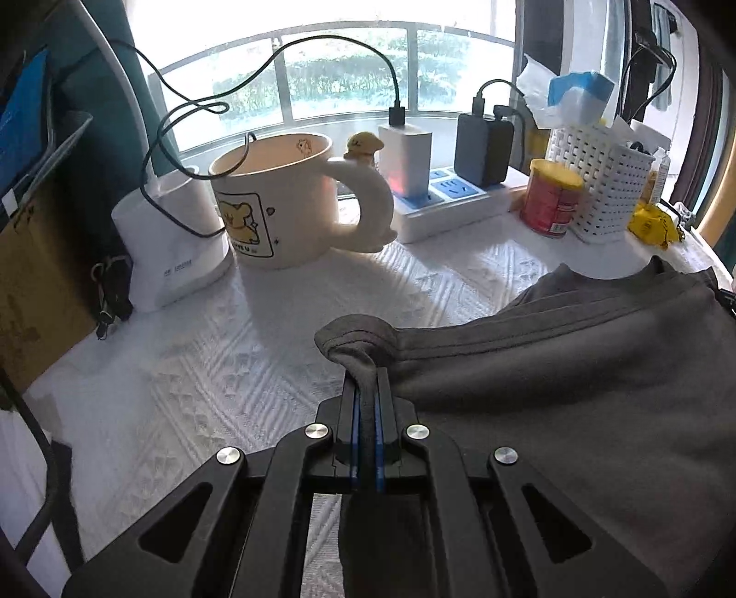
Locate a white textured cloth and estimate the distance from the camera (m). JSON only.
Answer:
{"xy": [207, 368], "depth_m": 0.150}

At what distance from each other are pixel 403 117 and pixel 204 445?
268 millimetres

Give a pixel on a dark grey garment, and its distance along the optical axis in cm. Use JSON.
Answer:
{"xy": [575, 391], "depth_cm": 12.3}

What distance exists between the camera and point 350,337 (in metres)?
0.13

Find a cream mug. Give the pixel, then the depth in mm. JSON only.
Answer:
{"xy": [276, 207], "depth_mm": 169}

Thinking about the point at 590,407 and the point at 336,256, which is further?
the point at 336,256

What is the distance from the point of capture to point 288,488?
5.6 centimetres

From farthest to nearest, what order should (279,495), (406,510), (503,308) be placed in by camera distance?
(503,308), (406,510), (279,495)

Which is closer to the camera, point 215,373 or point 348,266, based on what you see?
point 215,373

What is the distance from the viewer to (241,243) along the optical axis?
7.58 inches

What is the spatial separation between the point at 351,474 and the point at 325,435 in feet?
0.05

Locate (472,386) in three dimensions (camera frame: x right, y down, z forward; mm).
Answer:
(54, 42, 131)

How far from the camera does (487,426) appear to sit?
12.1 centimetres

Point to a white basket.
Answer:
(603, 189)

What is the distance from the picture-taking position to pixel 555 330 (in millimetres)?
152

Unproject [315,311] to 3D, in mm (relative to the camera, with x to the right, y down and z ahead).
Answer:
(-31, 5, 179)

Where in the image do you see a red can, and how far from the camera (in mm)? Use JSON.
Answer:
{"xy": [552, 198], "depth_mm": 200}

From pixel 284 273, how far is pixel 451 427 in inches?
6.02

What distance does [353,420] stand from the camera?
8.9cm

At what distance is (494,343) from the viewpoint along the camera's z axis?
5.98 inches

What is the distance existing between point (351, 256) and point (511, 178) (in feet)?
0.64

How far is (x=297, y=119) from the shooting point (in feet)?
4.52
